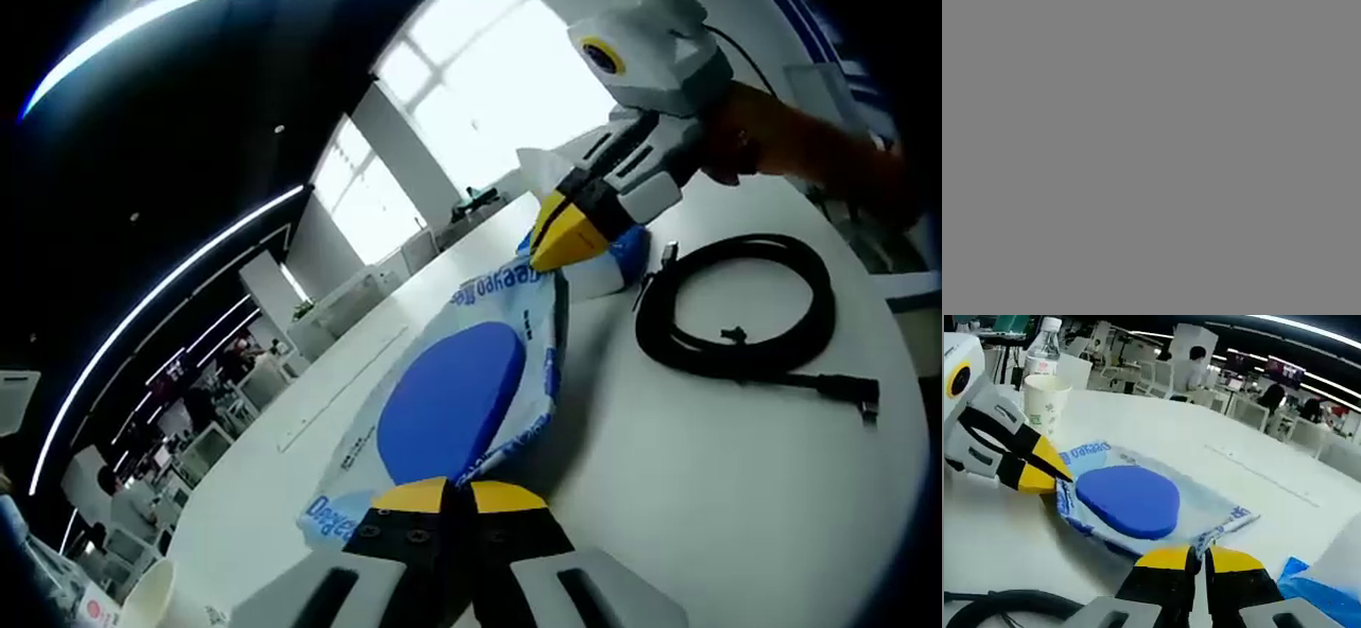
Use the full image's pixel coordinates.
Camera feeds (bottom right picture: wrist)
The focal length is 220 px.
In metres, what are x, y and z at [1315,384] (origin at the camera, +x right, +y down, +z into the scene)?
(3.555, -1.890, 3.721)

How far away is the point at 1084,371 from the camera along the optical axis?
6.365 feet

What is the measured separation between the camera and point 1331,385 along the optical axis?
3.45m

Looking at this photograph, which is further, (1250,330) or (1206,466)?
(1250,330)

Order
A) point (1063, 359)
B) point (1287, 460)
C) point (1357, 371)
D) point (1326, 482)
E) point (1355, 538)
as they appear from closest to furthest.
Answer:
1. point (1355, 538)
2. point (1326, 482)
3. point (1287, 460)
4. point (1063, 359)
5. point (1357, 371)

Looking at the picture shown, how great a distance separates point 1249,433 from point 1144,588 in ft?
2.90

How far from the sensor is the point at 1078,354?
7.611 feet

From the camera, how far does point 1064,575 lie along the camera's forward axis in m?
0.14

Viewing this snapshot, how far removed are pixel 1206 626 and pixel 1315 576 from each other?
0.08 metres

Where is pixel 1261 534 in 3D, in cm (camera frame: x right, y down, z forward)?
(13.1, 8.1, 24.8)

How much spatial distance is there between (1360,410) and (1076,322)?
22.524 feet

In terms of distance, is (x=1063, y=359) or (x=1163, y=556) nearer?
(x=1163, y=556)

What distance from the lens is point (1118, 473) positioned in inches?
9.40

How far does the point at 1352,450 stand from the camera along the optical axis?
0.78 metres

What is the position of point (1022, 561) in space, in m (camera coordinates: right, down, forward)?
(-0.101, 0.069, 0.140)

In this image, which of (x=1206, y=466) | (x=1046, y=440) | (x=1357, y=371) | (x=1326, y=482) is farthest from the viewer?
(x=1357, y=371)

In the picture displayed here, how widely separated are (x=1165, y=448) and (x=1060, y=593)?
13.41 inches

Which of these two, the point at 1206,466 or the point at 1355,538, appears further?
the point at 1206,466

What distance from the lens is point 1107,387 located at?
4.05m

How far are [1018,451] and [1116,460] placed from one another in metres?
0.13

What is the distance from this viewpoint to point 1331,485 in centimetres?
50.6

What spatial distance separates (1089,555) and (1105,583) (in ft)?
0.10

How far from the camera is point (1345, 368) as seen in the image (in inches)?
123.16
